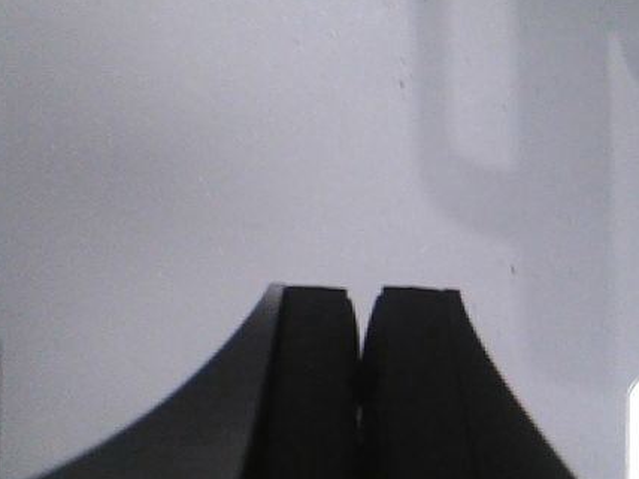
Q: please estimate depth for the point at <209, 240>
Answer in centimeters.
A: It's about 31.2 cm away.
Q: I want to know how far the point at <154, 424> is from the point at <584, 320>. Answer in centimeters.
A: Roughly 25.1 cm.
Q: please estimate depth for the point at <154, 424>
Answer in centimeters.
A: Estimated at 8.1 cm.
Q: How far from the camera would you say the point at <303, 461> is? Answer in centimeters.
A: That's 7.8 cm.
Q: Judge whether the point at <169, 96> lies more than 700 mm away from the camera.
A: No
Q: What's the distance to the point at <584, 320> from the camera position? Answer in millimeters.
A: Looks like 297 mm.
